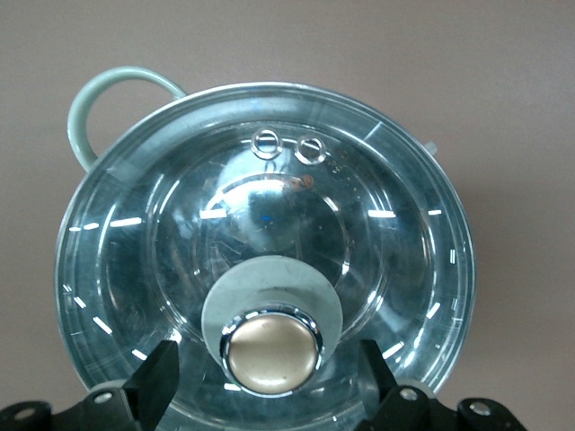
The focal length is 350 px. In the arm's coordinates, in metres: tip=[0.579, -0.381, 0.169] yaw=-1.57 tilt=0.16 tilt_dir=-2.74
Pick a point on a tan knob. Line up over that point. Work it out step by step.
Tan knob: pixel (271, 352)
Spot straight below the gripper: (268, 350)
Offset right in the picture ~ 0.002 m
Offset up in the picture ~ 0.009 m
Picture right, in the arm's axes = (cos(yaw), sin(yaw)) = (cos(-1.57), sin(-1.57)) = (0.001, -1.000)
Picture up, in the arm's axes = (-sin(yaw), cos(yaw)) = (1.000, 0.001)
Move = offset right * picture right + offset up * picture up = 0.002 * (0.001, -1.000) + 0.009 * (1.000, 0.001) = (0.009, -0.002) m
New position = tip + move = (0.579, -0.381) + (0.009, -0.002) = (0.588, -0.383) m
Distance to move = sqrt(0.009**2 + (-0.002)**2) = 0.009 m
Lined up before the move (within 0.02 m)? 0.009 < 0.02, so yes
